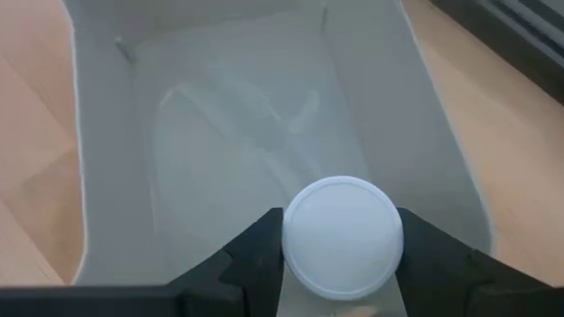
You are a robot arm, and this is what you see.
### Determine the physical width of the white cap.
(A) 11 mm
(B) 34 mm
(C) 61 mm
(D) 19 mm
(B) 34 mm

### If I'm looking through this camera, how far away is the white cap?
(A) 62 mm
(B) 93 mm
(B) 93 mm

